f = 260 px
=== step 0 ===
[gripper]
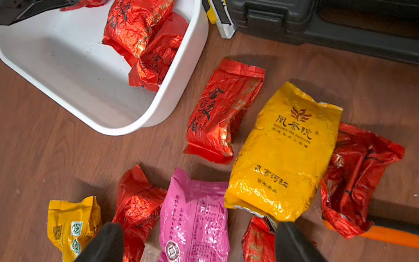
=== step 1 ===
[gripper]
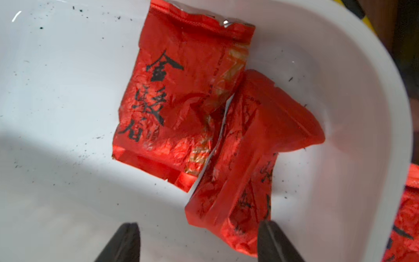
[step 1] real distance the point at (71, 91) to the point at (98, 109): 2.5 cm
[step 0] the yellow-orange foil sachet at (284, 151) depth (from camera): 21.6 cm
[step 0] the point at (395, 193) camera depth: 22.4 cm
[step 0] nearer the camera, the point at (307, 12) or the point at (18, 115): the point at (307, 12)
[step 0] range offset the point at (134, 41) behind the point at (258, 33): 3.8 cm
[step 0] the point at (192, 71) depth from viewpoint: 26.0 cm
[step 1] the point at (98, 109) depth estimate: 18.4 cm
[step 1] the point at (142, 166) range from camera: 15.4 cm
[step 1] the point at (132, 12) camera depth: 16.1 cm
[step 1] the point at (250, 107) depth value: 13.6 cm
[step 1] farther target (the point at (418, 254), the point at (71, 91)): the point at (71, 91)
